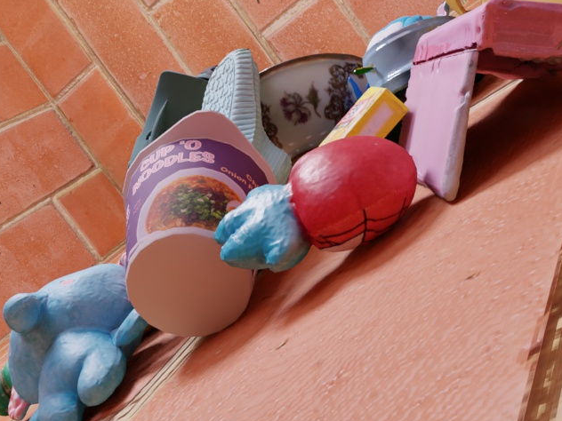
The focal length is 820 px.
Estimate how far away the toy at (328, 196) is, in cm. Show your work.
Edge pixels: (220, 256), (412, 159)
Physical size ≈ 13.0 cm
Apparent size = √((412 − 220)² + (256 − 159)²) = 215 px
Depth = focal length × physical size ÷ apparent size = 820 × 13.0 ÷ 215 = 49.6 cm
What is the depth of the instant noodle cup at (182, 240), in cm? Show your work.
Edge pixels: (211, 110), (167, 333)
Physical size ≈ 16.1 cm
Apparent size = √((211 − 167)² + (333 − 110)²) = 227 px
Depth = focal length × physical size ÷ apparent size = 820 × 16.1 ÷ 227 = 58.2 cm
